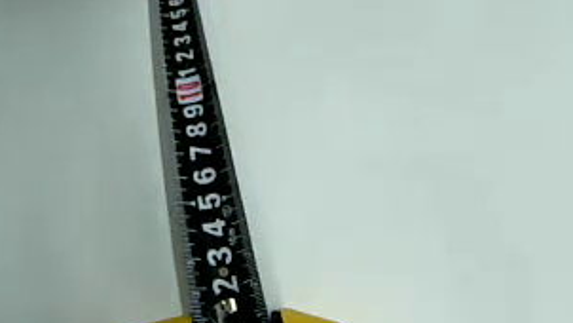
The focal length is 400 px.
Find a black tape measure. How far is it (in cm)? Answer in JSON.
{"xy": [228, 312], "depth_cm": 11.5}
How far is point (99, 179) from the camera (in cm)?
16.0
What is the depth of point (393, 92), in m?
0.176
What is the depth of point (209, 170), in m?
0.154
